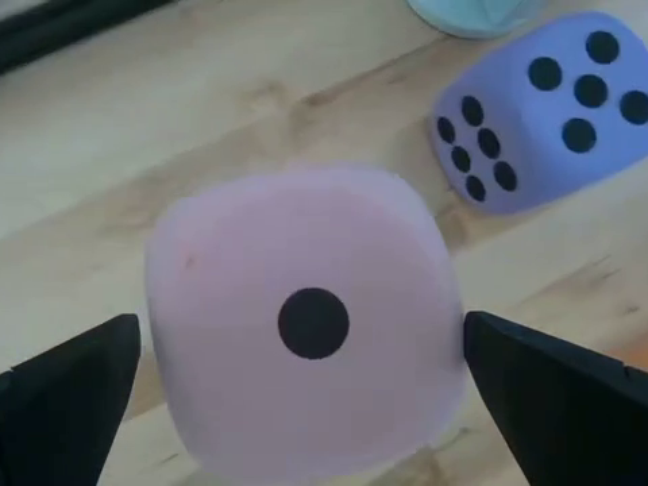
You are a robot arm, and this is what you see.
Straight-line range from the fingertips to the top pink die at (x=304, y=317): 6 millimeters.
